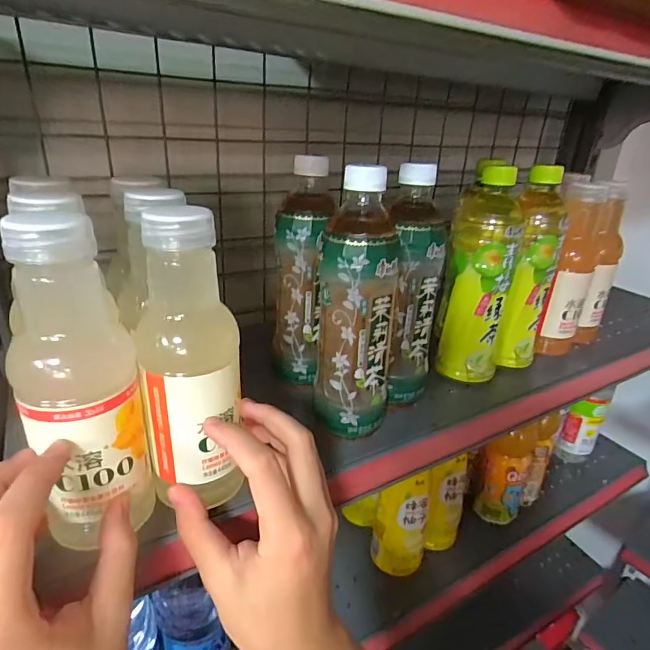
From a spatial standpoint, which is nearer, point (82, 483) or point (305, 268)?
point (82, 483)

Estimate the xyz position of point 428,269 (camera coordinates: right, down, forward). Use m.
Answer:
(0.088, -0.047, 0.374)

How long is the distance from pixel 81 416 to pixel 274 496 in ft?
0.371

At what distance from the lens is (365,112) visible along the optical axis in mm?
558

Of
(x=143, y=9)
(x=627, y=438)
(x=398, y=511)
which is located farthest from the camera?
(x=627, y=438)

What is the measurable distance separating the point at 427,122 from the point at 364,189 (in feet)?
1.218

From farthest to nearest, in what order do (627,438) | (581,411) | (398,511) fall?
1. (627,438)
2. (581,411)
3. (398,511)

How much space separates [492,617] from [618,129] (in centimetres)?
114.9

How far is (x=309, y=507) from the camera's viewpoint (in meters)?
0.265

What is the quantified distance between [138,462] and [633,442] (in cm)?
140.2

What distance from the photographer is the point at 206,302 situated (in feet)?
0.896

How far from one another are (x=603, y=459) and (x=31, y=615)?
881 mm

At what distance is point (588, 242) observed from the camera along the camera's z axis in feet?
1.643

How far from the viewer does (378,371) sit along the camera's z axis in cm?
36.2

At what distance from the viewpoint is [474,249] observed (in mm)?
420

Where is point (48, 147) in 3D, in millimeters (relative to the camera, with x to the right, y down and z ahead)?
(-301, -193, 481)

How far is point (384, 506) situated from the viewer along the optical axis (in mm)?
543

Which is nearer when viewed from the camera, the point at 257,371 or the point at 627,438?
the point at 257,371

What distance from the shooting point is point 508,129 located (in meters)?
0.693

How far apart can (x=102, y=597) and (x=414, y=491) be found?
36.3cm

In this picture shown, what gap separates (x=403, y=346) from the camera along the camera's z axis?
0.401 meters

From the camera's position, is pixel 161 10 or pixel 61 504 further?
pixel 161 10

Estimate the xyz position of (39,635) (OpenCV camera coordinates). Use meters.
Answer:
(-0.124, 0.135, 0.192)
